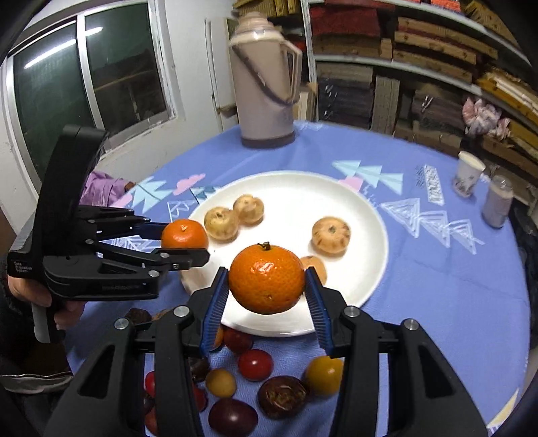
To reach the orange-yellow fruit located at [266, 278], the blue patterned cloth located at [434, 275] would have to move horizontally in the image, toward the left.
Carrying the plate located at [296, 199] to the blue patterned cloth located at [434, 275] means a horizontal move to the right in the frame.
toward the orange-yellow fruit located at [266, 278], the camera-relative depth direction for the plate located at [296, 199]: closer
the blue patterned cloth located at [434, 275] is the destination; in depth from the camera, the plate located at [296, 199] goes closer
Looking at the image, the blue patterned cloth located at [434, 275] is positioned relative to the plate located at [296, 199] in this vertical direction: down.
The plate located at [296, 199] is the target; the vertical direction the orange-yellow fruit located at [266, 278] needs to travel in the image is up.
